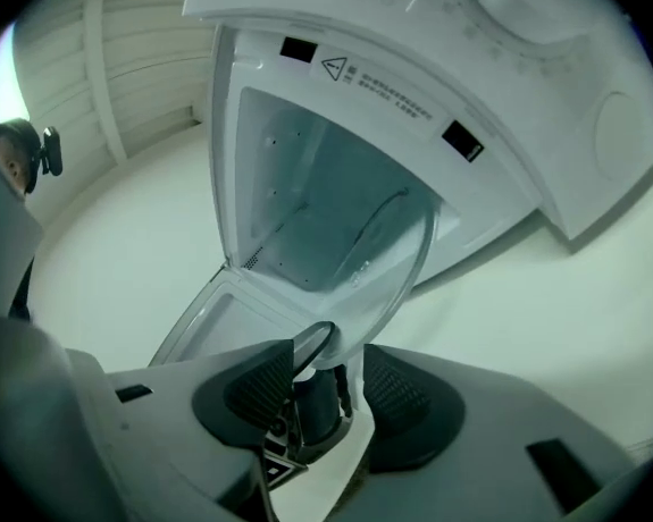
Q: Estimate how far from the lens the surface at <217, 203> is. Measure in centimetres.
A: Maybe 18.7 centimetres.
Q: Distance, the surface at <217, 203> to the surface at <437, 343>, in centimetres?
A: Estimated: 27.5 centimetres.
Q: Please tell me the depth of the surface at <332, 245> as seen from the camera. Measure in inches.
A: Around 16.5 inches.
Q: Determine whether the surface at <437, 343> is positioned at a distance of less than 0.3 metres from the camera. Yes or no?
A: yes
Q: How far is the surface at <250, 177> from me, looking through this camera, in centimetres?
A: Somewhere near 17.5 centimetres.
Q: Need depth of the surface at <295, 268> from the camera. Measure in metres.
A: 0.354 metres, roughly.
